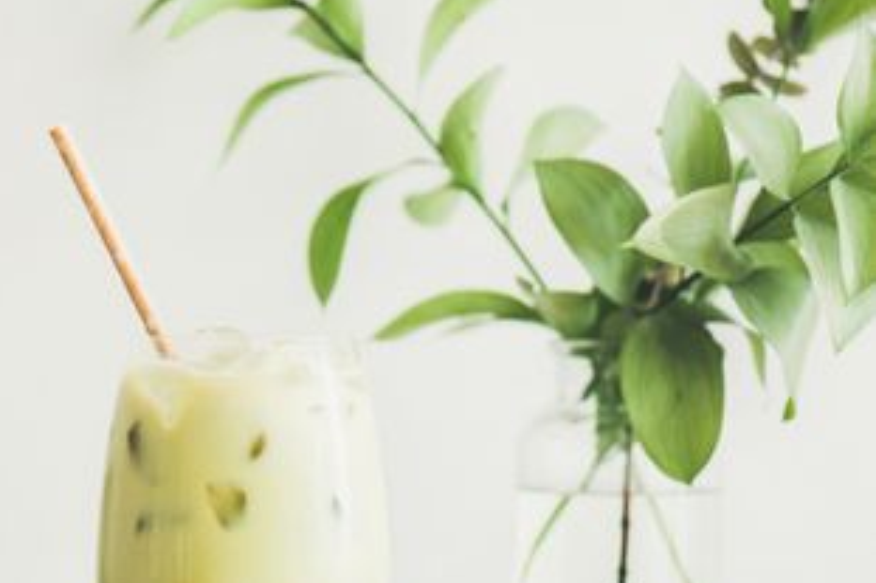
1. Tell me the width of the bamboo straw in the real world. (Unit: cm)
0.5 cm
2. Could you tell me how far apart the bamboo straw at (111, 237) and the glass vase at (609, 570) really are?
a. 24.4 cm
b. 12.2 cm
a
